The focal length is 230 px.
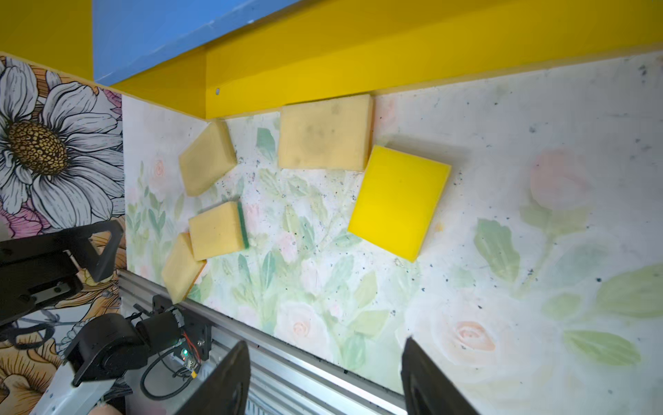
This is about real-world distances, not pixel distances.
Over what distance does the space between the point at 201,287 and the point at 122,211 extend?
0.391m

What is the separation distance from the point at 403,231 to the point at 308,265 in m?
0.135

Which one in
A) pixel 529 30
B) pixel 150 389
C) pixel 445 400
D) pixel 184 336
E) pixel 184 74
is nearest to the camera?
pixel 445 400

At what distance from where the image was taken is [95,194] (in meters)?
0.571

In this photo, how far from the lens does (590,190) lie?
16.8cm

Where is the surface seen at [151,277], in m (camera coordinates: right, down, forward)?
(-0.393, 0.122, 0.525)

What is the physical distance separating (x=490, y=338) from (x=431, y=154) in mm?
163

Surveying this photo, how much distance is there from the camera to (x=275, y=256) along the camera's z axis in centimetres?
32.9

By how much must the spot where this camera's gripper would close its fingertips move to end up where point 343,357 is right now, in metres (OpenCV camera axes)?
(0.023, 0.105, 0.186)

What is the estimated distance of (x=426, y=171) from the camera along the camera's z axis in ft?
0.654

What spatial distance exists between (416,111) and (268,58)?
0.204 m

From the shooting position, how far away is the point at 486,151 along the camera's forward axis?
7.81 inches

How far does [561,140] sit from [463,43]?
104 mm

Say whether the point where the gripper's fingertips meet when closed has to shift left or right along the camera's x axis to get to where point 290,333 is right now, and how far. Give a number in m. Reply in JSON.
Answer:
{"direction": "left", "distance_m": 0.046}

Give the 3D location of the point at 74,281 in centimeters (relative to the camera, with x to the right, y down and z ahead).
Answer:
(-28.9, 6.5, 26.6)

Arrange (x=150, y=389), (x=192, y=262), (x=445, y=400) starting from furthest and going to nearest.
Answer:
1. (x=150, y=389)
2. (x=192, y=262)
3. (x=445, y=400)

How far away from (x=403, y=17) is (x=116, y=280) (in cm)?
82.2

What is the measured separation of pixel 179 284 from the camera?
42.8cm

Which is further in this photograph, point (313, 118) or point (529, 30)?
point (313, 118)

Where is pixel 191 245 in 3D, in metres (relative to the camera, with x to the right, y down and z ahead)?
(-0.239, 0.042, 0.416)

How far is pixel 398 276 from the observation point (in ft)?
0.798

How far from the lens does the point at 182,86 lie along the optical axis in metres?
0.341

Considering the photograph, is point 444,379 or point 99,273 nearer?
point 444,379

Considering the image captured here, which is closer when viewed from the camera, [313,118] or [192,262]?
[313,118]

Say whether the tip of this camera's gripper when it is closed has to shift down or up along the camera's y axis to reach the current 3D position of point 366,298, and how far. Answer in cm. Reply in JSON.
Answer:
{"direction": "down", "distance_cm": 3.3}

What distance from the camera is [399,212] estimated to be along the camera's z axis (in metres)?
0.215

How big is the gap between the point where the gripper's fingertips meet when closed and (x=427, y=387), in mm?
41
